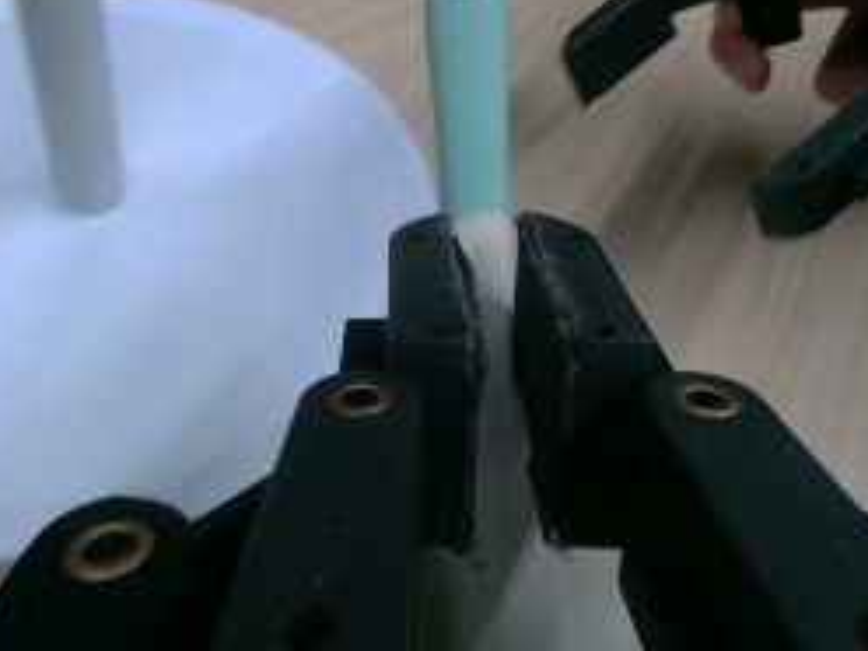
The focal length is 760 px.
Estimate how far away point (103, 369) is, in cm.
19.1
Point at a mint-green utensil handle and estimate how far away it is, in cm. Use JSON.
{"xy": [467, 36], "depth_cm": 13.7}
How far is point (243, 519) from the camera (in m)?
0.07
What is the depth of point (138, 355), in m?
0.20
